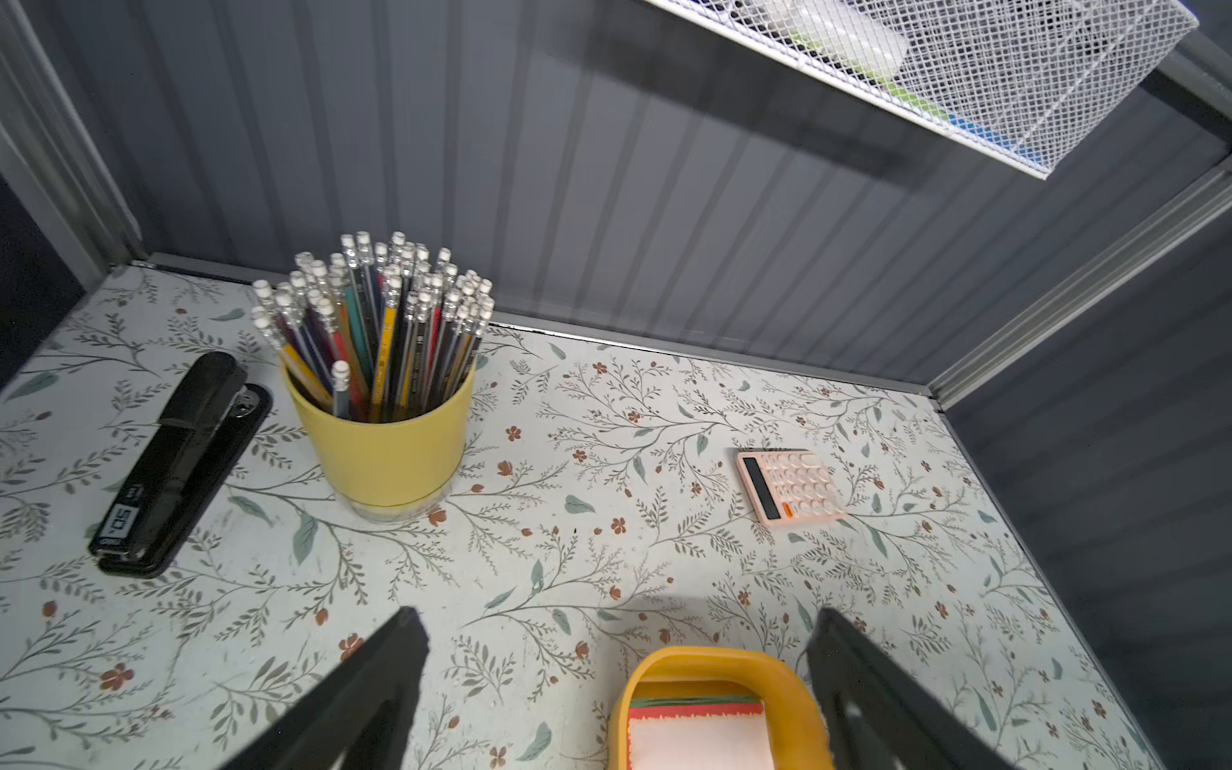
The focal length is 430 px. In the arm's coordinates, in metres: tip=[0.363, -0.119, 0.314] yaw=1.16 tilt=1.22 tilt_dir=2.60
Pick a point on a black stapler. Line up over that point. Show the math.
Black stapler: pixel (215, 410)
Spot straight below the gripper: (475, 745)
Offset right in the picture ≈ -0.239 m
Offset up in the picture ≈ 0.184 m
Picture right, in the arm's axes = (cos(yaw), sin(yaw)) = (cos(1.16), sin(1.16)) = (0.399, 0.917)
Picture up, in the arm's axes = (-sin(yaw), cos(yaw)) = (-0.917, 0.399)
Move = offset right × picture right + offset up × picture up = -0.239 × (0.399, 0.917) + 0.184 × (-0.917, 0.399) = (-0.264, -0.146) m
New position = tip + move = (0.363, -0.119) + (-0.264, -0.146) = (0.099, -0.265) m
Distance to move = √((-0.264)² + (-0.146)²) = 0.302 m
Lined up before the move (within 0.02 m)? 0.302 ≥ 0.02, so no
